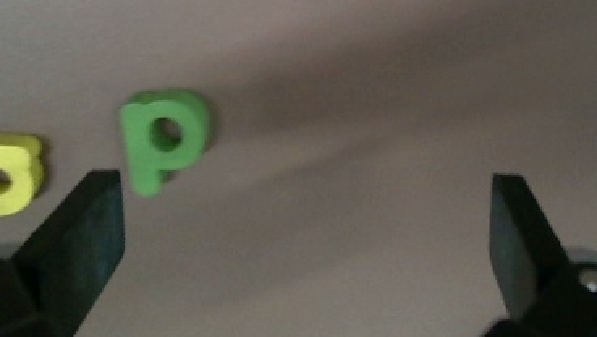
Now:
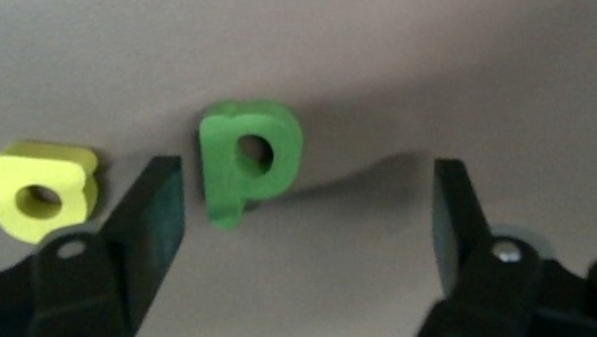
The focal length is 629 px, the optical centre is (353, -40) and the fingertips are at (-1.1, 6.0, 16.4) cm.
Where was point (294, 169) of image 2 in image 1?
[201, 144]
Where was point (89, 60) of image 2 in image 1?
[31, 62]
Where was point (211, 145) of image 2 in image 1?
[129, 127]
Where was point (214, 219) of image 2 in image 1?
[136, 188]
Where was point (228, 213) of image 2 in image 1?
[148, 183]
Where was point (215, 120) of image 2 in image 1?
[133, 107]
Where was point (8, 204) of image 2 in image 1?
out of view
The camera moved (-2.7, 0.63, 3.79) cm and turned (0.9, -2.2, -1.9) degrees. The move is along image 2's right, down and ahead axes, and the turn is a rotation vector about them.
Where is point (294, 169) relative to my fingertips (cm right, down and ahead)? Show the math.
In image 1: (201, 144)
Lens distortion: small
Corrected for the turn = (201, 144) rotated by (-0.9, 2.2, 1.9) degrees = (220, 148)
Parallax in x = 220 - 294 = -74 px
Pixels from centre = 220 - 353 = -133 px
Depth = (focal length × move right - pixels from centre × move ahead) / parallax = (629 × (-2.7) - (-133) × 3.79) / (-74) = (-1698.3 - (-504.07)) / (-74) = -1194.23 / (-74) = 16.1 cm
Right of the camera = (x - centre x) × depth / focal length = (294 - 353) × 16.1 / 629 = -1.5 cm
Down from the camera = (y - centre y) × depth / focal length = (169 - (-40)) × 16.1 / 629 = 5.3 cm
From the fingertips = (right, down, depth) - fingertips = (-1.5, 5.3, 16.1) - (-1.1, 6.0, 16.4) = (-0.4, -0.7, -0.3) cm
Would the fingertips close on that exact spot? yes
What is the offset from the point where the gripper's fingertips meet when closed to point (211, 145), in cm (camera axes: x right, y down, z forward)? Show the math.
In image 1: (129, 127)
Lens distortion: small
Corrected for the turn = (129, 127) rotated by (-0.9, 2.2, 1.9) degrees = (149, 128)
Parallax in x = 149 - 211 = -62 px
Pixels from centre = 149 - 353 = -204 px
Depth = (focal length × move right - pixels from centre × move ahead) / parallax = (629 × (-2.7) - (-204) × 3.79) / (-62) = (-1698.3 - (-773.16)) / (-62) = -925.14 / (-62) = 14.9 cm
Right of the camera = (x - centre x) × depth / focal length = (211 - 353) × 14.9 / 629 = -3.4 cm
Down from the camera = (y - centre y) × depth / focal length = (145 - (-40)) × 14.9 / 629 = 4.4 cm
From the fingertips = (right, down, depth) - fingertips = (-3.4, 4.4, 14.9) - (-1.1, 6.0, 16.4) = (-2.3, -1.6, -1.5) cm
Would the fingertips close on that exact spot? maybe
